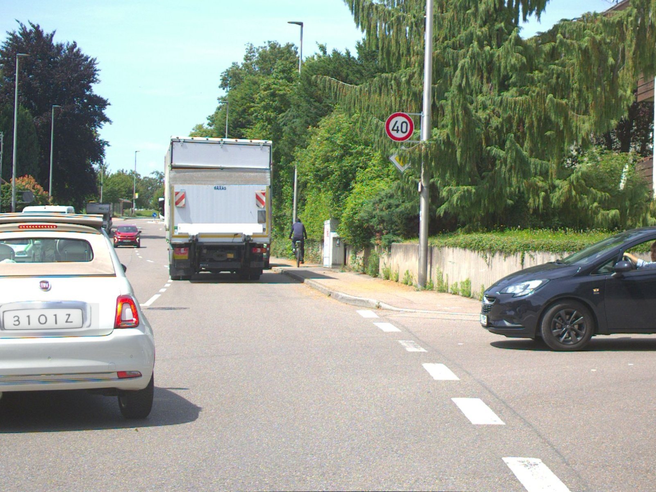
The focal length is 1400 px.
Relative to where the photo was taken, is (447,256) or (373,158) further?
(373,158)

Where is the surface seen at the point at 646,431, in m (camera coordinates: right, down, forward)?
(2.36, 1.37, 10.40)

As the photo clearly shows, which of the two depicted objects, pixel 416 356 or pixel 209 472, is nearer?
pixel 209 472

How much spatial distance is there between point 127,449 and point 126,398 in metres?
0.89

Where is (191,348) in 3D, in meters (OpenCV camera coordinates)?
(-1.63, 1.21, 16.73)

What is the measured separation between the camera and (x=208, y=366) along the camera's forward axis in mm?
14679

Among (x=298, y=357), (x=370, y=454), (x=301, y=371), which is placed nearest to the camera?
(x=370, y=454)

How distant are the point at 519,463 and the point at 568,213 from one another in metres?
23.1

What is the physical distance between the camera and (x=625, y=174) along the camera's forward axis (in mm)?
36668

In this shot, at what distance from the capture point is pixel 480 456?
360 inches

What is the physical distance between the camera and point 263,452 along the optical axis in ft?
30.2

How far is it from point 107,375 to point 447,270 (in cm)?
1849

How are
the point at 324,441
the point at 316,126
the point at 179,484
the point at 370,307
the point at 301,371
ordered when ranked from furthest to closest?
the point at 316,126, the point at 370,307, the point at 301,371, the point at 324,441, the point at 179,484

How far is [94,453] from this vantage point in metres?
9.22

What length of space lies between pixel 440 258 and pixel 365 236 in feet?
41.7

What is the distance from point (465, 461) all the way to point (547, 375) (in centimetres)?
528

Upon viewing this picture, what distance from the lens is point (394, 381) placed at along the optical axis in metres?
13.4

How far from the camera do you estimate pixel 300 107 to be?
62064 mm

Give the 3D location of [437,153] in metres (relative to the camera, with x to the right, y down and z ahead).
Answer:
(2.19, -1.84, 28.08)

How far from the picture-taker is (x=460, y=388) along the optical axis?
1293cm

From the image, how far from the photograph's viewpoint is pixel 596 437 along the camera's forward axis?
10008mm

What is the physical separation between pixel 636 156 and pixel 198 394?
26.5 meters
